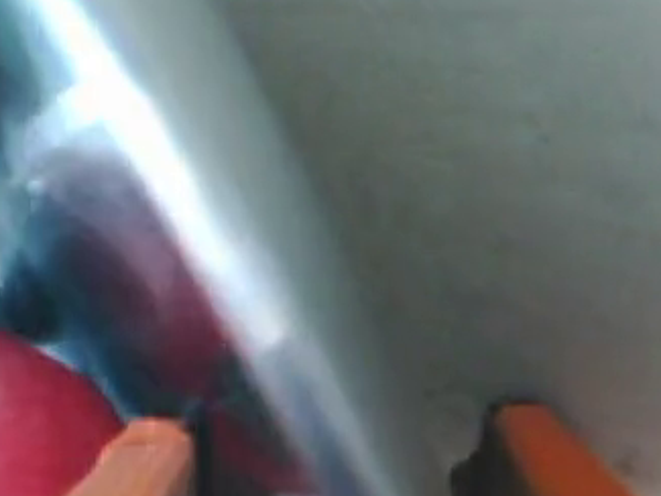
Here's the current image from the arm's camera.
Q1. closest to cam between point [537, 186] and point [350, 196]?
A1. point [537, 186]

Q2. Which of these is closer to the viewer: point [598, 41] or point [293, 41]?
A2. point [598, 41]

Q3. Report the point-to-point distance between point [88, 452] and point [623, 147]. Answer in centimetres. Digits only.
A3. 6.3

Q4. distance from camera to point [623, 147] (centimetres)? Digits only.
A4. 9.5

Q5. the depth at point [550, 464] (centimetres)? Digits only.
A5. 10.0

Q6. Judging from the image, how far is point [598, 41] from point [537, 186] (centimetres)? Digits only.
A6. 2.0

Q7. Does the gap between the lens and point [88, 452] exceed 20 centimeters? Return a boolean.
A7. False

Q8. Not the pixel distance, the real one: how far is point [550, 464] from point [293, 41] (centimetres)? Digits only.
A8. 6.0

